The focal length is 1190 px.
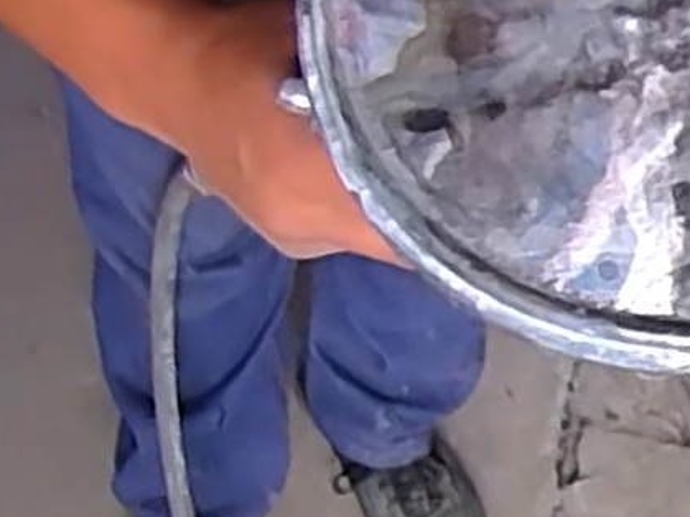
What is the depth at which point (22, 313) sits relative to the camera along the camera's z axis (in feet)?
3.862

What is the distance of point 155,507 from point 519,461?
1.135 ft

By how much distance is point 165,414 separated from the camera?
0.762 meters

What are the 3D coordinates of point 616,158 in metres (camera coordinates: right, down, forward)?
(0.032, -0.012, 0.147)

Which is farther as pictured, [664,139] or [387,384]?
[387,384]

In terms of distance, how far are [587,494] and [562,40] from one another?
1.001m

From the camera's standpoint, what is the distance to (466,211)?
153 mm

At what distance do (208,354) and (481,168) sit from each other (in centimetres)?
69.8

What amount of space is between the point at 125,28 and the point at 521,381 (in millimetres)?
816

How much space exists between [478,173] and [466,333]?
850mm

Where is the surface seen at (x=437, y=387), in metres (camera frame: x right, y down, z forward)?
(0.076, 0.107, 1.002)

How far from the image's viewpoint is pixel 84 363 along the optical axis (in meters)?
1.180

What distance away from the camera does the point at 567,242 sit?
14.9 cm

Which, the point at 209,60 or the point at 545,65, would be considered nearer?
the point at 545,65

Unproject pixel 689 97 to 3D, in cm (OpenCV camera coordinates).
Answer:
(4.0, -1.9, 14.5)

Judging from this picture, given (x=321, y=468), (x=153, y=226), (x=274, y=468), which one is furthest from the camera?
(x=321, y=468)

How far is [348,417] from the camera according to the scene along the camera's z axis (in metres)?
0.987

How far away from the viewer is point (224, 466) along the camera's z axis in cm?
90.0

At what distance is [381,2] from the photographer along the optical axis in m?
0.158

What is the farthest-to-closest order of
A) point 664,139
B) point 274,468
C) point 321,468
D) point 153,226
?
1. point 321,468
2. point 274,468
3. point 153,226
4. point 664,139

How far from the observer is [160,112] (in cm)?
40.4

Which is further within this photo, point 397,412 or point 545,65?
point 397,412

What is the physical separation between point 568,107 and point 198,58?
0.249 meters
